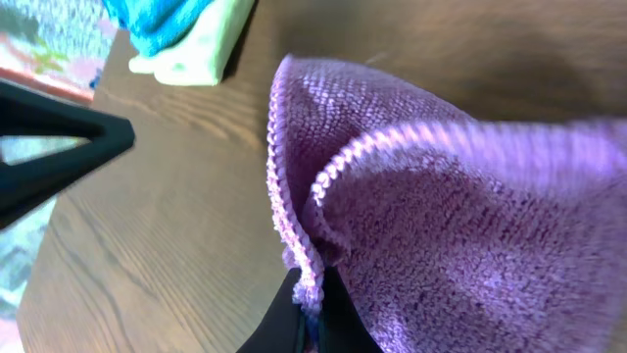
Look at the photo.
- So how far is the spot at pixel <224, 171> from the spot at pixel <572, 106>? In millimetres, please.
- 263 mm
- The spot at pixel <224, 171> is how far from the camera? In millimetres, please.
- 308 mm
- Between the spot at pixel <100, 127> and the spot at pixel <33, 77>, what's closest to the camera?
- The spot at pixel <100, 127>
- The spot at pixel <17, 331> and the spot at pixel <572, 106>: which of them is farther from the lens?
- The spot at pixel <17, 331>
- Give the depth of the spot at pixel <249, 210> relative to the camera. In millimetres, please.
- 275 mm
